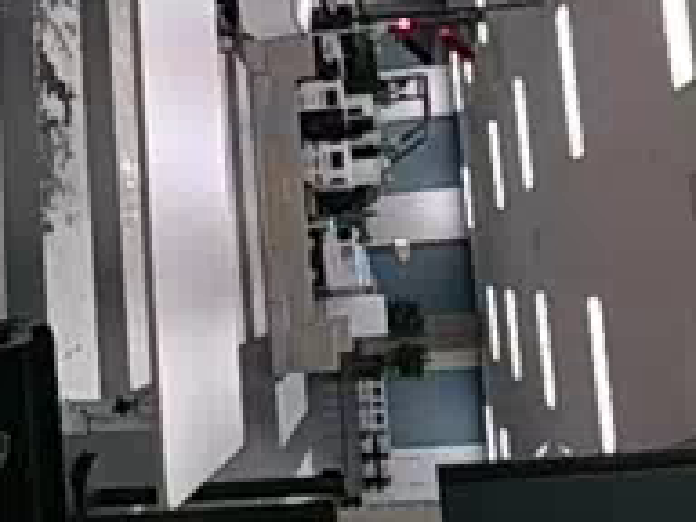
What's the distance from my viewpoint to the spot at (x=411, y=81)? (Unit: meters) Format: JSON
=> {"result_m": 8.9}
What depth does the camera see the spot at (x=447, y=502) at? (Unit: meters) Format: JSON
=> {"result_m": 1.6}
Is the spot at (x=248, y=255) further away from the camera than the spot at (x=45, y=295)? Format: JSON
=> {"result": true}
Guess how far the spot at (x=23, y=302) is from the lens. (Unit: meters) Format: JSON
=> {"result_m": 2.3}
